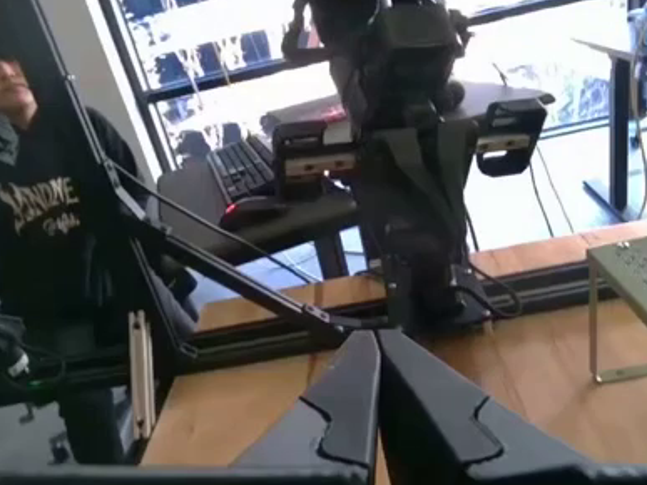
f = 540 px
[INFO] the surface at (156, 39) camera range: 3.46 meters
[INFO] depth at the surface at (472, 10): 3.38 meters
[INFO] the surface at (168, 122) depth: 3.61 meters
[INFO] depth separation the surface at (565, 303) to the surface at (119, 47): 2.73 meters
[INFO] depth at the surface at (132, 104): 3.47 meters
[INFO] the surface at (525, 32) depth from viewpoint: 3.36 meters
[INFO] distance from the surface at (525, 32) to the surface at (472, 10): 0.36 meters
